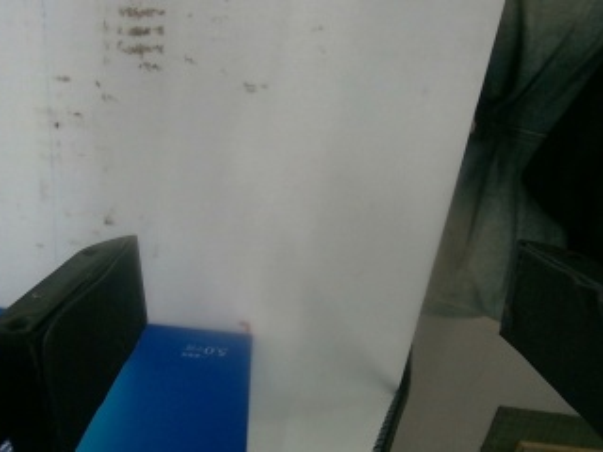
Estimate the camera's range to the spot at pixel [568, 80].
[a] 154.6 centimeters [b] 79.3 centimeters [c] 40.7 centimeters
c
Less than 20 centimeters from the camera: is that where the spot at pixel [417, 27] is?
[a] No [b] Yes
a
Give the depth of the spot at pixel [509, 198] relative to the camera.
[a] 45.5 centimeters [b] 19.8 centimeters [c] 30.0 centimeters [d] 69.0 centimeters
a
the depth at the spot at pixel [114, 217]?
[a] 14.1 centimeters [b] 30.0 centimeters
b
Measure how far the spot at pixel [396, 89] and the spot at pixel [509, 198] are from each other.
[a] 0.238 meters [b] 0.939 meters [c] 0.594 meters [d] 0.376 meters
a
